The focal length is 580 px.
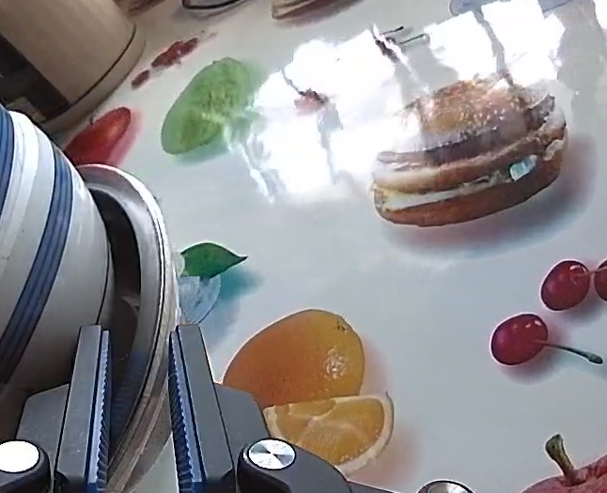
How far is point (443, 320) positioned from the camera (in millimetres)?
212

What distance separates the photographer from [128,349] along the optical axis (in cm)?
12.3

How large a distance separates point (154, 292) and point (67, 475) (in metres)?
0.058

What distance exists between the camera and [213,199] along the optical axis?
12.62 inches

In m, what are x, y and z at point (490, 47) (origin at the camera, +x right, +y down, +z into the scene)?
(0.101, -0.096, 0.275)

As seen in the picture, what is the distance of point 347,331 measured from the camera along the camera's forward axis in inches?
9.04

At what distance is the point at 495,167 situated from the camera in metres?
0.236

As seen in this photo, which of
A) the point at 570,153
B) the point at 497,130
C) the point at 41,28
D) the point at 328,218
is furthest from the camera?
the point at 41,28

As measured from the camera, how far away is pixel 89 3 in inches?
17.95

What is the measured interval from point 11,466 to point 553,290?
0.592ft

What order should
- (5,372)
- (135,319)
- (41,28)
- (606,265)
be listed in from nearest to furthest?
1. (5,372)
2. (135,319)
3. (606,265)
4. (41,28)

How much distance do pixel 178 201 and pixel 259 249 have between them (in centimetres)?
8.2

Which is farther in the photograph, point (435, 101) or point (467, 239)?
point (435, 101)

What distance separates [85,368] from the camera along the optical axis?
101 millimetres

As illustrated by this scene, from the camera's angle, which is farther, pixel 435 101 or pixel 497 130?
pixel 435 101

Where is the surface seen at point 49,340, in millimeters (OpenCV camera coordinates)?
(-51, 20, 110)

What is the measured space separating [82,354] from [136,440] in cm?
2.4

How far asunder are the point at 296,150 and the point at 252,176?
2.8 centimetres

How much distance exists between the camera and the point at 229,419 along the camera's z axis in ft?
0.311

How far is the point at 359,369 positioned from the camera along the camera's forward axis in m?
0.217

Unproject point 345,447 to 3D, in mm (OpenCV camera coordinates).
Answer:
(18, 72, 201)

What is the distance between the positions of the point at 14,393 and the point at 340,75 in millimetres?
267

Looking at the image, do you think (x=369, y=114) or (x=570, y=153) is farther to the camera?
(x=369, y=114)
